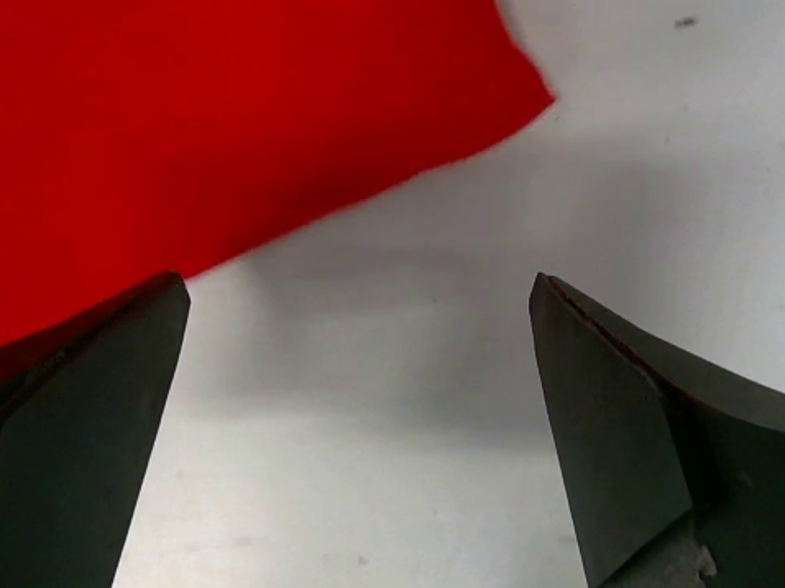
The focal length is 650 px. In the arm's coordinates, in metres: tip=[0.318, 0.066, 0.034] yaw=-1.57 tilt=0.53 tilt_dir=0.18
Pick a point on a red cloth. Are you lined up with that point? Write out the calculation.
Red cloth: at (160, 38)
Where the gripper would land: (371, 248)
Gap right in the picture: about -0.051 m
Gap up in the picture: about 0.054 m
Picture right, in the arm's axes = (cos(yaw), sin(yaw)) = (cos(-1.57), sin(-1.57)) = (0.001, -1.000)
Picture up, in the arm's axes = (-sin(yaw), cos(yaw)) = (1.000, 0.001)
Move = gap right * picture right + gap up * picture up = -0.051 * (0.001, -1.000) + 0.054 * (1.000, 0.001) = (0.054, 0.051) m
New position = tip + move = (0.318, 0.066) + (0.054, 0.051) = (0.372, 0.117) m
Length of the move = sqrt(0.054^2 + 0.051^2) = 0.074 m
Lined up (within 0.02 m)? 0.074 >= 0.02, so no
